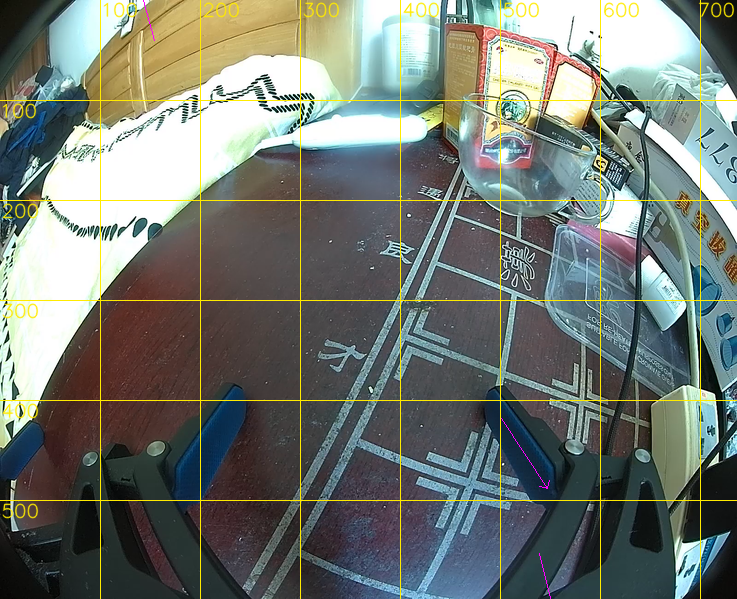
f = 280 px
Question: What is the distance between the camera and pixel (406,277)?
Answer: 165 millimeters

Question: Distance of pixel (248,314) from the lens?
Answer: 148 millimeters

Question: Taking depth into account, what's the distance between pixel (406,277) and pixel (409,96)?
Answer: 273 millimeters

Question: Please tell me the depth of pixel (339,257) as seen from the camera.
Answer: 174 millimeters

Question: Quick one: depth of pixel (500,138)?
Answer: 149 millimeters

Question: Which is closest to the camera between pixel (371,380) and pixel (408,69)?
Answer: Pixel (371,380)

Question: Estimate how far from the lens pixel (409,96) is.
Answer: 280 millimeters

